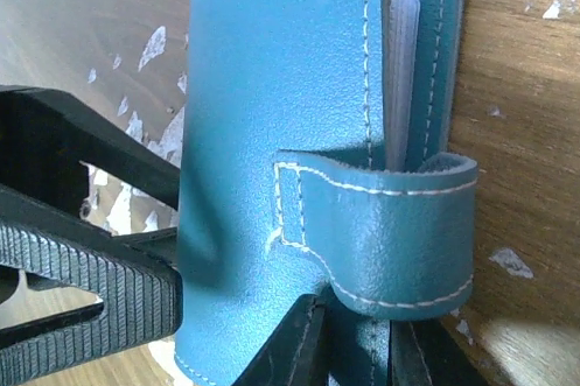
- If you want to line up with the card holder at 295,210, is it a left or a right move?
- Left!
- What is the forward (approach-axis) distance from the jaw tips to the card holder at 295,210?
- Close to 0.6 cm.
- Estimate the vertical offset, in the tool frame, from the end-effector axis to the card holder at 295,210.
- You'd move 2.3 cm up.
